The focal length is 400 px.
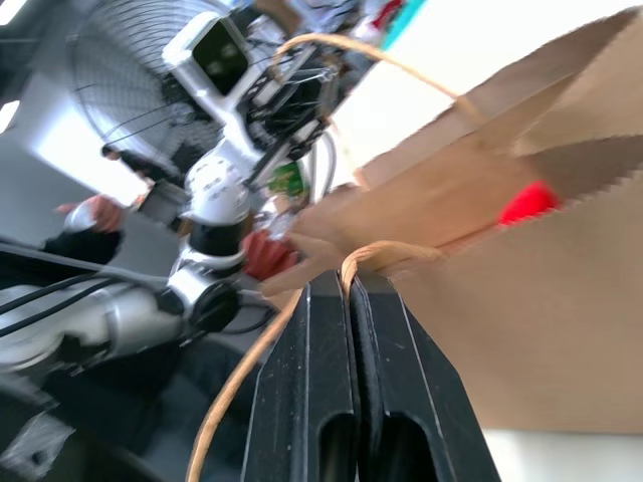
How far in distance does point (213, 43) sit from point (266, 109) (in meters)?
0.054

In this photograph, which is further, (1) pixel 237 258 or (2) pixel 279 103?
(1) pixel 237 258

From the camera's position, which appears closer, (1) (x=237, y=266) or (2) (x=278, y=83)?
(2) (x=278, y=83)

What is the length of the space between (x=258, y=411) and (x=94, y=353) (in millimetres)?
347

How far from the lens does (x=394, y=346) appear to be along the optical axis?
0.064 m

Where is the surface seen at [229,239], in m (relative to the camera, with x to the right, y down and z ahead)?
(-0.086, -0.001, 0.395)

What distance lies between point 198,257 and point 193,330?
0.078 meters

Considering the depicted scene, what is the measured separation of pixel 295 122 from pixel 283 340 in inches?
9.43

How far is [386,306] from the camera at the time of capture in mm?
73

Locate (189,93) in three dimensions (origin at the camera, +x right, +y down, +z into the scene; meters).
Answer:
(-0.102, -0.119, 0.318)

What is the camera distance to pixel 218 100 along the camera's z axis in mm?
271

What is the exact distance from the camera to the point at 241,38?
26.6 centimetres

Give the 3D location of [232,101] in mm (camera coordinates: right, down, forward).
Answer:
(-58, -96, 274)

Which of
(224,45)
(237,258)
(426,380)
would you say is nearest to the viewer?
(426,380)

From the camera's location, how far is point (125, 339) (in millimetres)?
352

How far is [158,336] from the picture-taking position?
381 mm

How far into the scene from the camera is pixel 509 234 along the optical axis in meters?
0.107

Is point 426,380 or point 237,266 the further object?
point 237,266

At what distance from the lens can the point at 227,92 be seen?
0.892 feet

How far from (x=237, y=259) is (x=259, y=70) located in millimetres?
201

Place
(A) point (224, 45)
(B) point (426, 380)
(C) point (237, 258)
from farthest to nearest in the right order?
(C) point (237, 258)
(A) point (224, 45)
(B) point (426, 380)

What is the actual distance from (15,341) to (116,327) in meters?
0.071

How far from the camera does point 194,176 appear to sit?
1.192 ft
